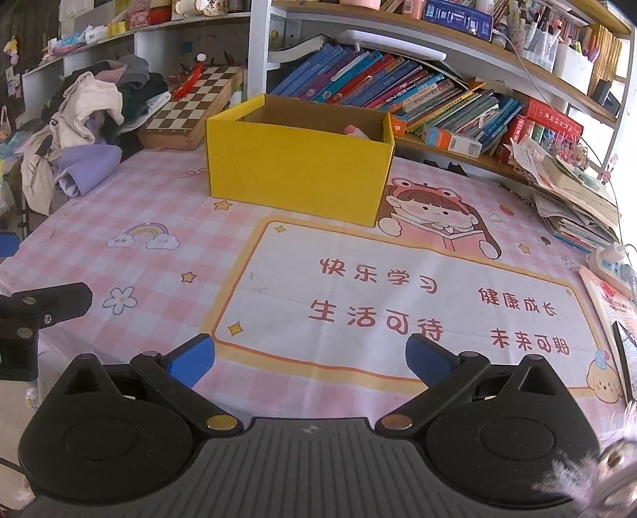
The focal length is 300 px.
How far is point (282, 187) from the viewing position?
374 millimetres

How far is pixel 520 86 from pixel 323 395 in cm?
95.0

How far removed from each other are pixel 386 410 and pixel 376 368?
0.039 m

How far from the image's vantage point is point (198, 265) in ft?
0.997

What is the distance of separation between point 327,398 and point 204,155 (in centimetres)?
49.5

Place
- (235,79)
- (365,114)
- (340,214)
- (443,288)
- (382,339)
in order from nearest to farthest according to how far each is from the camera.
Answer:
1. (382,339)
2. (443,288)
3. (340,214)
4. (365,114)
5. (235,79)

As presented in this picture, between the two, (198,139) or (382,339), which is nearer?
(382,339)

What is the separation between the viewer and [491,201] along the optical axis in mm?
521

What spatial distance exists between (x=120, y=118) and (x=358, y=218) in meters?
0.512

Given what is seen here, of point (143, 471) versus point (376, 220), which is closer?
point (143, 471)

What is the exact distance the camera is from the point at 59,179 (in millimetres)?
390

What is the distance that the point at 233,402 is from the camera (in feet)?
0.661

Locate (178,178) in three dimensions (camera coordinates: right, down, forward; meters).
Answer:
(-0.219, -0.146, 0.450)

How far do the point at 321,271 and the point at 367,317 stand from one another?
7.2 centimetres

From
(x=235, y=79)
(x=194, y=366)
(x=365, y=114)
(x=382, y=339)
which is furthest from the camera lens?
(x=235, y=79)

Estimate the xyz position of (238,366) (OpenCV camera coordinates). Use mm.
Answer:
(-57, 81, 225)

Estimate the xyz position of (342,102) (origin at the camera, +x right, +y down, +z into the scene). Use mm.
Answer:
(80, -394, 642)

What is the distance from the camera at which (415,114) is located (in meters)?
0.626

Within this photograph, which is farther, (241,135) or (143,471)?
(241,135)

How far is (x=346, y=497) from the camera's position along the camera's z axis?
35mm

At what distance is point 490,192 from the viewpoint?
0.560m

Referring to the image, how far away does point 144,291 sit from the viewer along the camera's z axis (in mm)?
269

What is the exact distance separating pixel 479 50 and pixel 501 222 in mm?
429
